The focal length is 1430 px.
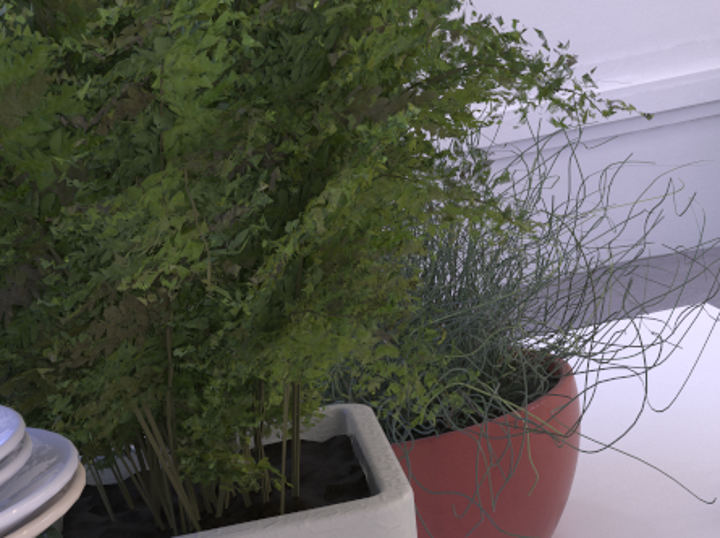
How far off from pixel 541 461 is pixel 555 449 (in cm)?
2

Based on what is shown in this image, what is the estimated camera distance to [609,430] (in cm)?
117

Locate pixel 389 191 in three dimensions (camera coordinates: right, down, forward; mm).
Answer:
(10, -28, 509)

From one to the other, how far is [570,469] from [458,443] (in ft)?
0.34

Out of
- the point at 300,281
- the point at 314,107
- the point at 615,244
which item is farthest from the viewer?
the point at 615,244

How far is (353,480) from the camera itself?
2.07ft

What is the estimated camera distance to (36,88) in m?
0.49

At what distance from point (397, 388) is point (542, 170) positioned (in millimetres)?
2120

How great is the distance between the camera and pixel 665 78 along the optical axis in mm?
2545

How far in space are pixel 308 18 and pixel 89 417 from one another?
189mm

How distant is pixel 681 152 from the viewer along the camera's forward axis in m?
2.58

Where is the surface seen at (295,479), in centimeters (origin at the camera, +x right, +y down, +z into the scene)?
(-3, 9, 62)

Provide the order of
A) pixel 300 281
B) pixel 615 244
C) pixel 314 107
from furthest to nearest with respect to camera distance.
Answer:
pixel 615 244, pixel 300 281, pixel 314 107

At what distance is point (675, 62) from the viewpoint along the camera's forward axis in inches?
101

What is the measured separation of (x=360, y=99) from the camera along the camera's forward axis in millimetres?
489

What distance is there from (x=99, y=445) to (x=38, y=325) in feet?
0.22

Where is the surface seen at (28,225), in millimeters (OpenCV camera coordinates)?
(-124, -16, 527)

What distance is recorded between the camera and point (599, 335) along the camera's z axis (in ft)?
4.88

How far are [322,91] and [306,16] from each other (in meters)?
0.03

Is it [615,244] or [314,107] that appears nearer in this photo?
[314,107]

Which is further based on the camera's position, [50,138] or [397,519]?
[397,519]

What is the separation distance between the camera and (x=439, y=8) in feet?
1.34
